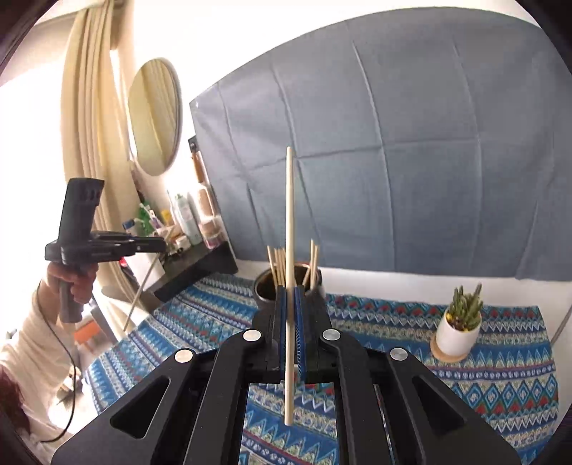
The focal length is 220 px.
depth to the spot at [144, 144] = 35 inches
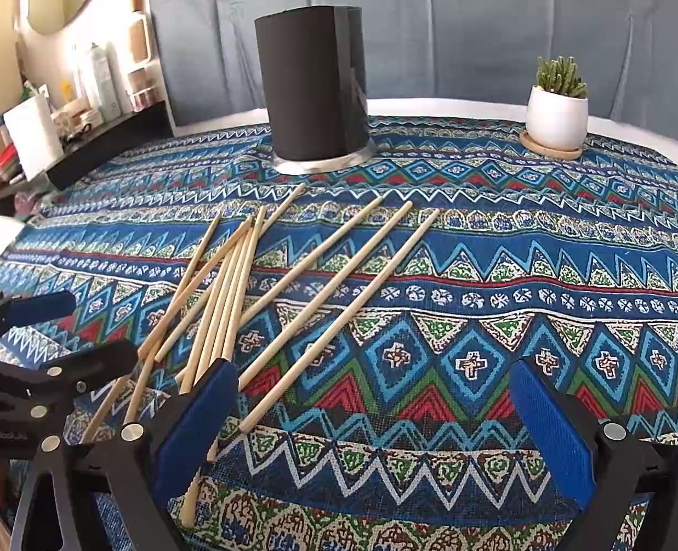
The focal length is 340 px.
depth to the spot at [200, 86] = 23 inches
